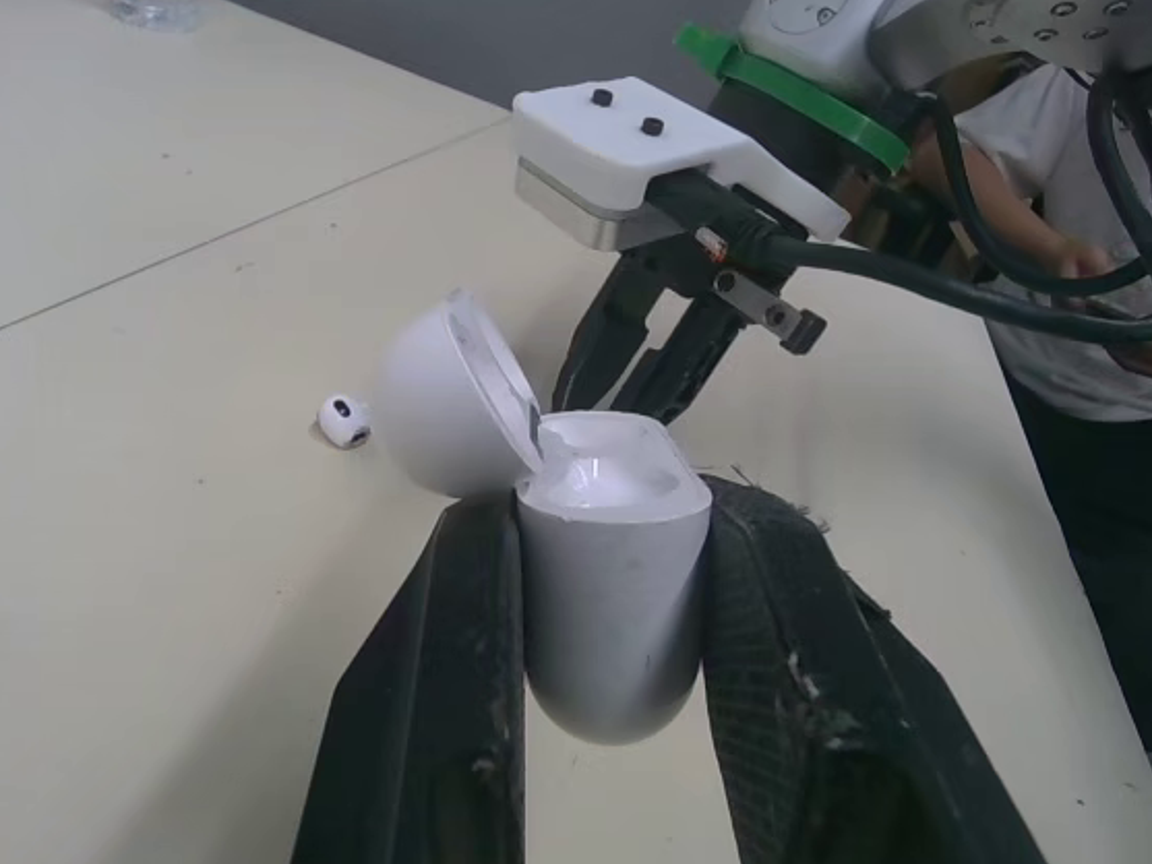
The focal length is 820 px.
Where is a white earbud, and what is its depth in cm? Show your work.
Location: (344, 418)
Endpoints: (322, 411), (368, 434)
Size in pixels = √((368 - 322)² + (434 - 411)²) = 51 px
Real size ≈ 1.7 cm
Depth = focal length × real size / size in pixels = 820 × 1.7 / 51 = 27.3 cm
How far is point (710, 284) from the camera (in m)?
0.243
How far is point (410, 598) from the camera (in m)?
0.072
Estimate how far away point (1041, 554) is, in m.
0.348
